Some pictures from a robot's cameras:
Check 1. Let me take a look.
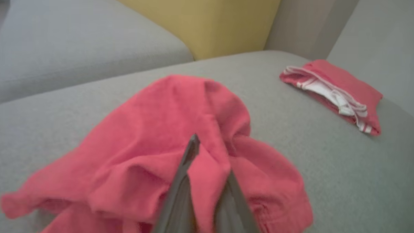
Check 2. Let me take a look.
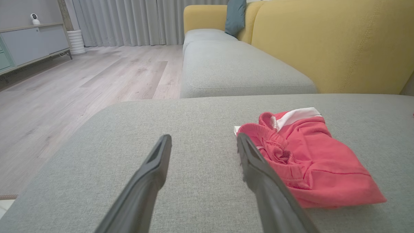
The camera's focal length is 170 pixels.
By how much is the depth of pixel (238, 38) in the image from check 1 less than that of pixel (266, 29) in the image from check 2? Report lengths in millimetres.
645 mm
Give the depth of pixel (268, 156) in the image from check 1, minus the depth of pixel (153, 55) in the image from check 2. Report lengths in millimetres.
-2561 mm
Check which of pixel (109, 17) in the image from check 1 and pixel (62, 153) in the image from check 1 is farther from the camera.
pixel (109, 17) in the image from check 1
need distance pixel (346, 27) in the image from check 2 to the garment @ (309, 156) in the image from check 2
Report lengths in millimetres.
roughly 651 mm
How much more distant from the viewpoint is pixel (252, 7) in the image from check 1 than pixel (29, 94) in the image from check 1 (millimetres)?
roughly 204 mm
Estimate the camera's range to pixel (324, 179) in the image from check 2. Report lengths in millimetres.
roughly 184 mm
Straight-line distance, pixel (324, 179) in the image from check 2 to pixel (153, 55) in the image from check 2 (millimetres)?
roughly 2869 mm
